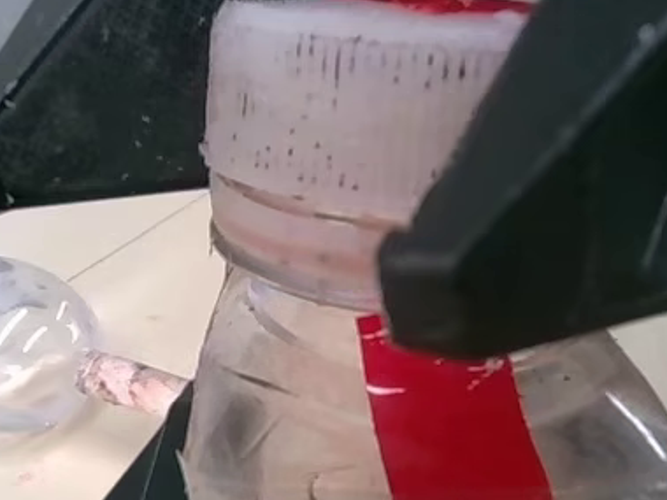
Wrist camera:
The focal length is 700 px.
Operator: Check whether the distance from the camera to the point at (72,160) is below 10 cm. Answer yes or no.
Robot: Yes.
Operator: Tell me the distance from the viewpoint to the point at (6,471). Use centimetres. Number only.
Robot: 25.0
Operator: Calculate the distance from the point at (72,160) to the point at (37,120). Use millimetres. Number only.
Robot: 5
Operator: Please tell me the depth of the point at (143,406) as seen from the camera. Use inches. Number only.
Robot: 9.6
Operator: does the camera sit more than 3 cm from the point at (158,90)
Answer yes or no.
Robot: Yes.
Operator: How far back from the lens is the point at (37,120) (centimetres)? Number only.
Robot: 6.5
